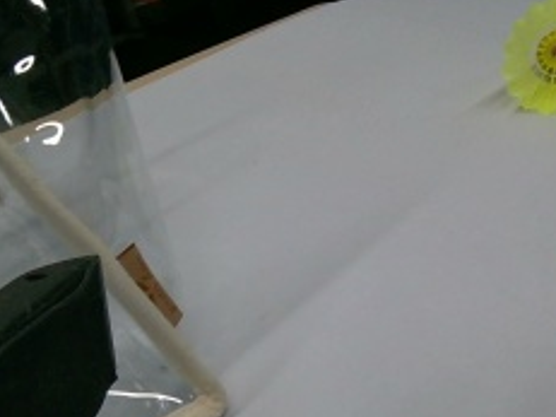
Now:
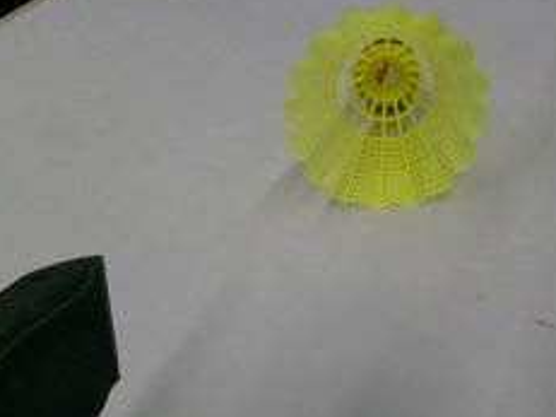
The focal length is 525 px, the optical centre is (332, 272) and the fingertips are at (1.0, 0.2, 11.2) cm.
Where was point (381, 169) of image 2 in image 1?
[549, 97]
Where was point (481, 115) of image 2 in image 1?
out of view
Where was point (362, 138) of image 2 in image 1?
[539, 82]
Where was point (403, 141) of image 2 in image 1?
out of view
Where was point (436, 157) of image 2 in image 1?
out of view
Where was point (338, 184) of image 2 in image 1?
[523, 98]
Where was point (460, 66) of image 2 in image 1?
out of view
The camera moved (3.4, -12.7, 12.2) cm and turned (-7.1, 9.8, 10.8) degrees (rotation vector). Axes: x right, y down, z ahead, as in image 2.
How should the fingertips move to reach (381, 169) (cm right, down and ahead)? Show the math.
In image 1: (549, 97)
Lens distortion: small
Corrected for the turn = (549, 97) rotated by (7.1, -9.8, -10.8) degrees = (417, 2)
Parallax in y = 2 - 169 = -167 px
Pixels from centre = 2 - 272 = -270 px
Depth = (focal length × move down - pixels from centre × move ahead) / parallax = (525 × (-12.7) - (-270) × 12.2) / (-167) = (-6667.5 - (-3294)) / (-167) = -3373.5 / (-167) = 20.2 cm
Right of the camera = (x - centre x) × depth / focal length = (381 - 332) × 20.2 / 525 = 1.9 cm
Down from the camera = (y - centre y) × depth / focal length = (169 - 272) × 20.2 / 525 = -4.0 cm
From the fingertips = (right, down, depth) - fingertips = (1.9, -4.0, 20.2) - (1.0, 0.2, 11.2) = (0.9, -4.2, 9.0) cm
If I closed now, would that point be between the fingertips? no
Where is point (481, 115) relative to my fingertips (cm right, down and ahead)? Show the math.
In image 1: out of view, so can't triangulate
Depth by eye ≈ 17.1 cm
Right of the camera = (x - centre x) × depth / focal length = (481 - 332) × 17.1 / 525 = 4.9 cm
Down from the camera = (y - centre y) × depth / focal length = (115 - 272) × 17.1 / 525 = -5.1 cm
From the fingertips = (right, down, depth) - fingertips = (4.9, -5.1, 17.1) - (1.0, 0.2, 11.2) = (3.9, -5.3, 5.9) cm
If I closed now, would that point be between the fingertips? no
